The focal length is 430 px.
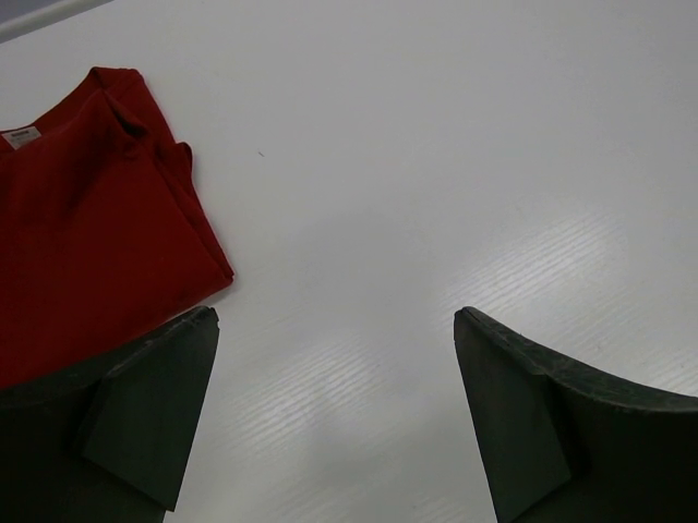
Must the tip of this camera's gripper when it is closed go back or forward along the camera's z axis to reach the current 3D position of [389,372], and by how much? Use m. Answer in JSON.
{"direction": "forward", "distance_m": 0.148}

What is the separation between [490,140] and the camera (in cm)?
35.7

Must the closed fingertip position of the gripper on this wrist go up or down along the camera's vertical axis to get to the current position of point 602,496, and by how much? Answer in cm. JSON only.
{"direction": "down", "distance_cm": 2.0}

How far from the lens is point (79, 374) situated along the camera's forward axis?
0.089 metres

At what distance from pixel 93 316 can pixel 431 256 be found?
24.2 centimetres

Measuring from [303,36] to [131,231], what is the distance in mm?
246

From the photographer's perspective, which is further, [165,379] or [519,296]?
[519,296]

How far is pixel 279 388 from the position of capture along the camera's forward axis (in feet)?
0.975

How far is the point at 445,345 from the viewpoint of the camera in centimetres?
30.2

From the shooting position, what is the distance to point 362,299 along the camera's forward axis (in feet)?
1.037

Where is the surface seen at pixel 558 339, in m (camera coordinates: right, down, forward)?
(0.146, 0.051, 0.300)

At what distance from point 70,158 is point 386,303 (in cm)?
25.9

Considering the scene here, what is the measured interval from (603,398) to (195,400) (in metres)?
0.110

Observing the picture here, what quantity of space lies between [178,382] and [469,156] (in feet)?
0.994

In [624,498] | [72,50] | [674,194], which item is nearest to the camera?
[624,498]

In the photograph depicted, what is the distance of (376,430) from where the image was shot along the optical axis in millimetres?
285

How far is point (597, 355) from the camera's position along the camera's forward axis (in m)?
0.295

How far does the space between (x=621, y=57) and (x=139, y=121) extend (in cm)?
42.1

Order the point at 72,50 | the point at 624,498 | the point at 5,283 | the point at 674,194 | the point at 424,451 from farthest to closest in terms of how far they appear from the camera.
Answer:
the point at 72,50 > the point at 674,194 > the point at 5,283 > the point at 424,451 > the point at 624,498

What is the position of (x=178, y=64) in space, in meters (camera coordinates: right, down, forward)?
(-0.164, -0.192, 0.400)

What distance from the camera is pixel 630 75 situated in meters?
0.373

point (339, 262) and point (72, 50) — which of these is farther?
point (72, 50)

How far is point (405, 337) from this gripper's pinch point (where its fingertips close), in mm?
165

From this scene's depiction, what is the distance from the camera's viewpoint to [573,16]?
39.8 cm

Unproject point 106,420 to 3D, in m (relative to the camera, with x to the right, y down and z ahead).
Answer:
(-0.049, 0.030, 0.084)

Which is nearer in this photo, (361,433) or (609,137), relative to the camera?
(361,433)

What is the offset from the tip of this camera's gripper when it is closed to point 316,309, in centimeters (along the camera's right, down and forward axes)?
(-2.0, 1.5, 16.5)
